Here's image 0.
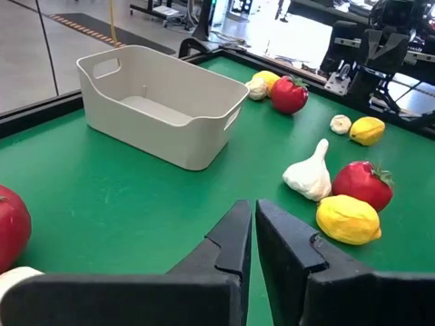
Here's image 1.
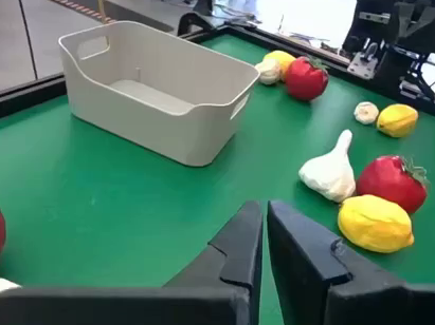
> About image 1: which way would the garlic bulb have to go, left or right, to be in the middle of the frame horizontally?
Left.
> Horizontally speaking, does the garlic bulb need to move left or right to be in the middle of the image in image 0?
Left.
